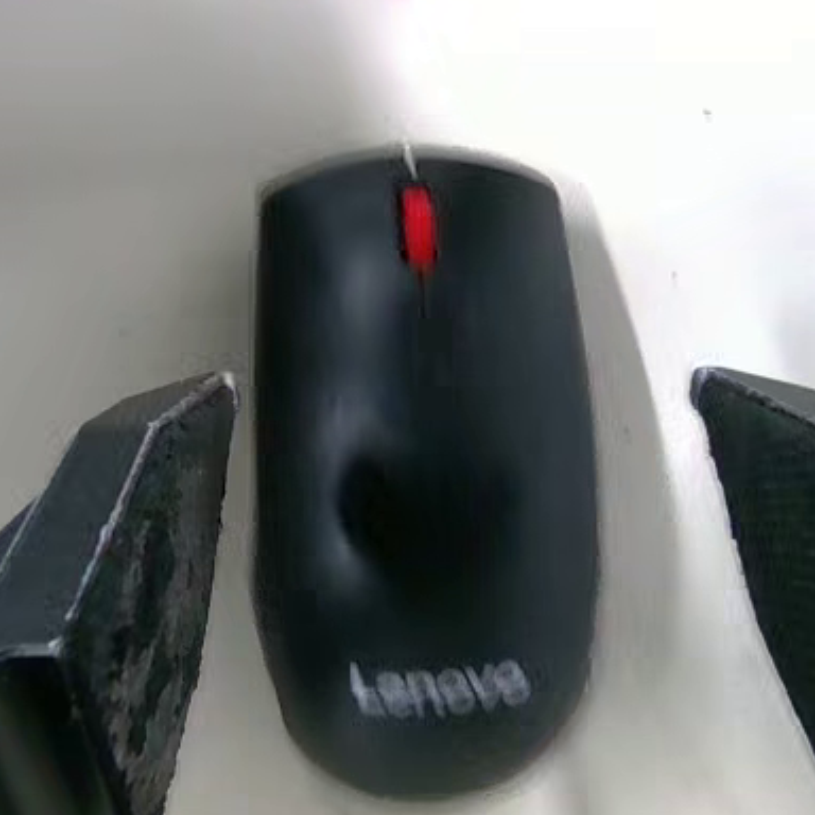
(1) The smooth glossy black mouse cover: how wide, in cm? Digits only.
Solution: 5.9
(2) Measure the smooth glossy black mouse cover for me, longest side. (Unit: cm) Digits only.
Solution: 10.5
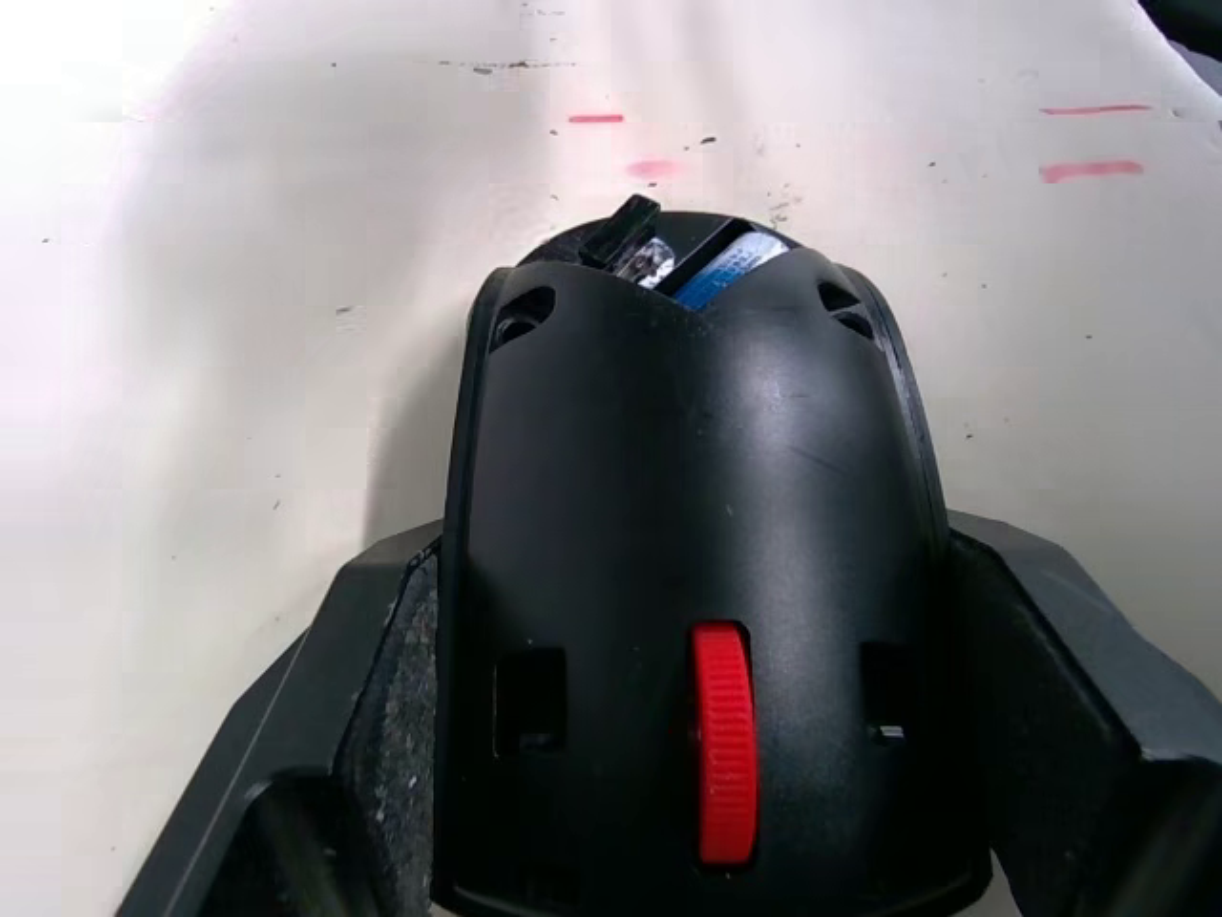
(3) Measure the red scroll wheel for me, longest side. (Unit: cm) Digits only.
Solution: 2.2
